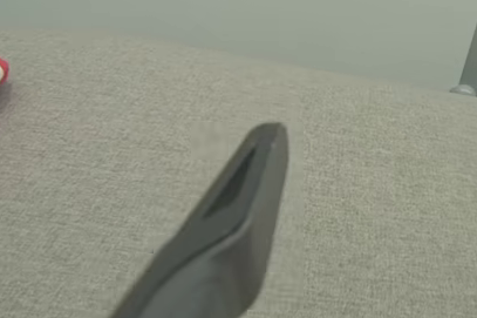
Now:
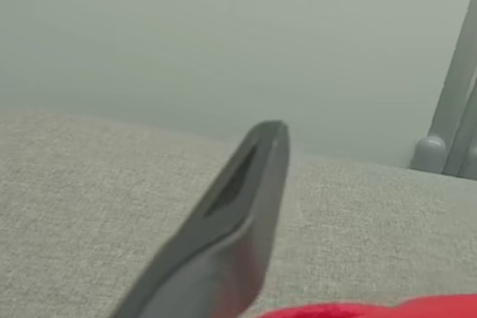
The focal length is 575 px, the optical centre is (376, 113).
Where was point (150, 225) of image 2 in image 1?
[230, 106]
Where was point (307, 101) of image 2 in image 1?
[346, 52]
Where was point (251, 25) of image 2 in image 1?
out of view
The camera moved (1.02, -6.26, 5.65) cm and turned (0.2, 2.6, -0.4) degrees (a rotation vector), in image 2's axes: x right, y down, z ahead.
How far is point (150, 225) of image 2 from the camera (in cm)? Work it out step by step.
Match in image 1: (230, 106)
Lens distortion: small
With the camera's turn undone = (230, 106) rotated by (-0.2, -2.6, 0.4) degrees = (202, 107)
Shift in y = 107 - 225 = -118 px
Pixels from centre = 107 - 113 = -6 px
Depth = (focal length · move down - pixels from centre · move ahead) / shift = (575 · (-6.26) - (-6) · 5.65) / (-118) = (-3599.5 - (-33.9)) / (-118) = -3565.6 / (-118) = 30.2 cm
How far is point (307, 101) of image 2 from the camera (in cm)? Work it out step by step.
Match in image 1: (346, 52)
Lens distortion: small
With the camera's turn undone = (346, 52) rotated by (-0.2, -2.6, 0.4) degrees = (320, 54)
Shift in y = 54 - 101 = -47 px
Pixels from centre = 54 - 113 = -59 px
Depth = (focal length · move down - pixels from centre · move ahead) / shift = (575 · (-6.26) - (-59) · 5.65) / (-47) = (-3599.5 - (-333.35)) / (-47) = -3266.15 / (-47) = 69.5 cm
